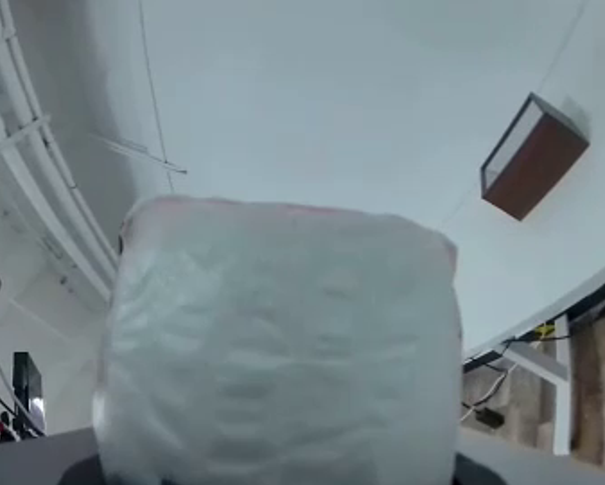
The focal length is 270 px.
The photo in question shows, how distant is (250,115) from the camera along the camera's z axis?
1060mm

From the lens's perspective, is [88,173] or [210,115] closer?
[210,115]

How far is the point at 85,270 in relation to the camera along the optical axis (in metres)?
1.77

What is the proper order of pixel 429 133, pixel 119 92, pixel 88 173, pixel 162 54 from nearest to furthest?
1. pixel 429 133
2. pixel 162 54
3. pixel 119 92
4. pixel 88 173

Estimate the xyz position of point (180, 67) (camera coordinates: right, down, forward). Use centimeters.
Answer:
(-50.5, -76.7, 100.9)

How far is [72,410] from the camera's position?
95.90 inches

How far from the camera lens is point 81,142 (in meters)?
1.69

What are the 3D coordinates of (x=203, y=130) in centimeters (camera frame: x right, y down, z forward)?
(-45.6, -53.9, 119.9)

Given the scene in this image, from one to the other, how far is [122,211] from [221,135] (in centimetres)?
155.0

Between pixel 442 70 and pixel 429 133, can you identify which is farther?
pixel 429 133

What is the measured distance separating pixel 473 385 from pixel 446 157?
1.46 m

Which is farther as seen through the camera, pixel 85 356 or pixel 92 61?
pixel 85 356

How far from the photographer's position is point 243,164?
1.25 metres

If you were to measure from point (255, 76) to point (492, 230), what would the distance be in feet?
3.05

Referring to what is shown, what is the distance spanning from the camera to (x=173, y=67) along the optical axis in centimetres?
102.0

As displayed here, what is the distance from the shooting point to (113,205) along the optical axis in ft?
7.00

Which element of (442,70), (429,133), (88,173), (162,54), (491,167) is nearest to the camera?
(491,167)

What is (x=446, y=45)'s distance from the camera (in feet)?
2.08

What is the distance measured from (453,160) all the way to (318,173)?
51.2 cm

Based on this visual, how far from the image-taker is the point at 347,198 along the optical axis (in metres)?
1.14

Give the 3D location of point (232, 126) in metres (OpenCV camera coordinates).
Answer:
(-0.297, -0.510, 1.126)

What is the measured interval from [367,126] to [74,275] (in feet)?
10.03

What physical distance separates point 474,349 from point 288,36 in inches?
39.99
